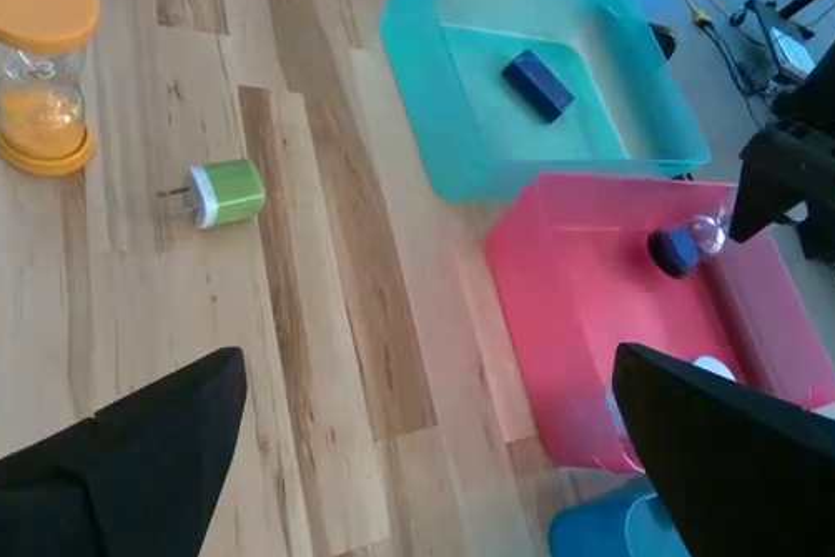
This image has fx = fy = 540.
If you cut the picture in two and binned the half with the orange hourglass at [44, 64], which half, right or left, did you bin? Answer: left
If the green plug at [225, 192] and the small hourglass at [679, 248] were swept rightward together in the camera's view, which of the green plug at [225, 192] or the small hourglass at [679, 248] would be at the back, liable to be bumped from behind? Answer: the green plug
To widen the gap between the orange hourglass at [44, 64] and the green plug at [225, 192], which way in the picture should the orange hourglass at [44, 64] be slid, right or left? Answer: left
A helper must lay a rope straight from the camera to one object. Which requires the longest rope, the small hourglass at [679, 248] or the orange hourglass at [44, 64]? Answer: the small hourglass
